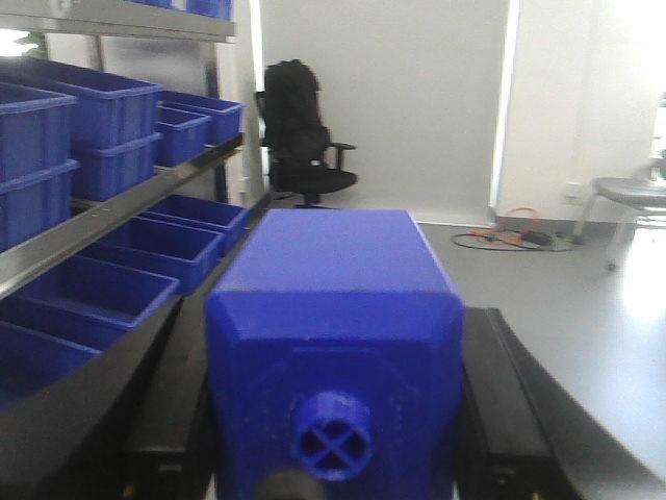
Input: Which has the larger depth value, the spot at pixel (566, 310) or the spot at pixel (602, 365)?
Output: the spot at pixel (566, 310)
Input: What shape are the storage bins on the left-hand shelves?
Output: The bins are rectangular boxes.
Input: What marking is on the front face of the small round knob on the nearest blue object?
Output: A raised cross
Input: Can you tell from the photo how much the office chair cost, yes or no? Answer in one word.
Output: No
Input: For this image, determine the depth of the blue block at pixel (333, 271). [m]
Output: 0.09 metres
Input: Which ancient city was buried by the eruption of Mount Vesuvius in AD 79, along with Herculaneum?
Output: Pompeii
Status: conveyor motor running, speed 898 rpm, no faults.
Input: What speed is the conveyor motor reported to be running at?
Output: The conveyor motor is running at 898 rpm.
Input: Estimate depth: the small round cross-ribbed knob at pixel (331, 435). [m]
Output: 0.08 metres
